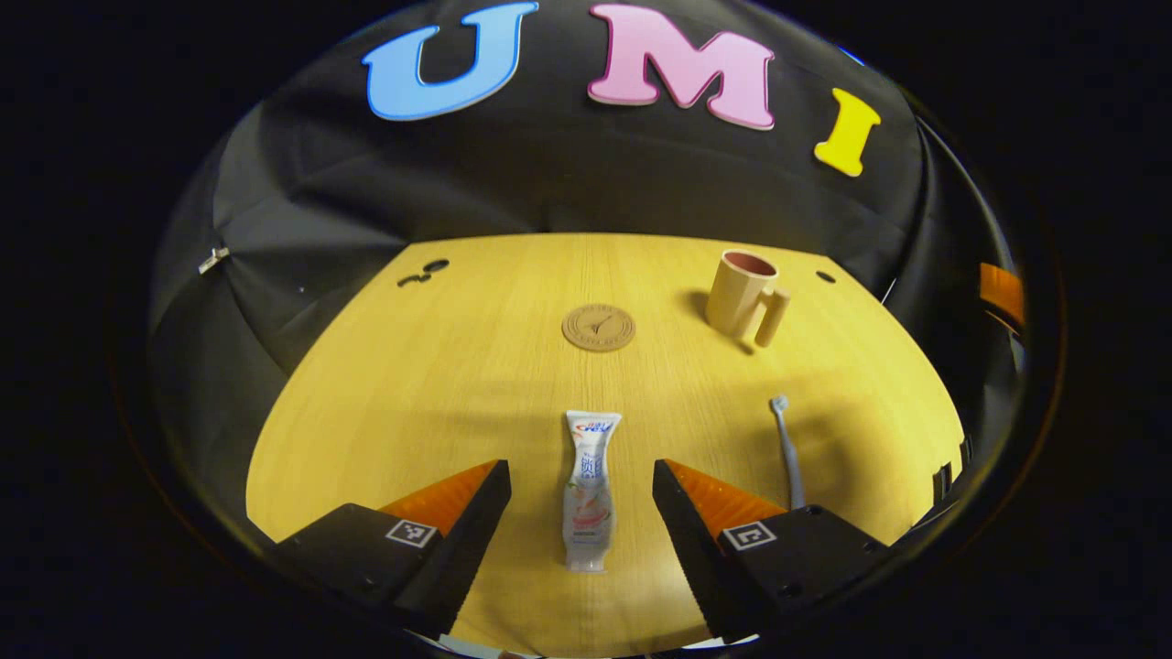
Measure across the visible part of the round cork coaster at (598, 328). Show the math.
Real size ≈ 9.3 cm
Edges: (561, 328), (635, 328)
Size in pixels = 635 - 561 = 74 px
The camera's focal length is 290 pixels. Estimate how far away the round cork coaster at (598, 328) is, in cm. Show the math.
Distance from the camera = focal length * real size / size in pixels = 290 * 9.3 / 74 = 36.4 cm
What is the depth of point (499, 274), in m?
0.475
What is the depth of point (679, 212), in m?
0.527
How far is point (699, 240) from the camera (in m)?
0.609
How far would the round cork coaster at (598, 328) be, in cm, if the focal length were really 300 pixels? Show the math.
Distance from the camera = focal length * real size / size in pixels = 300 * 9.3 / 74 = 37.7 cm
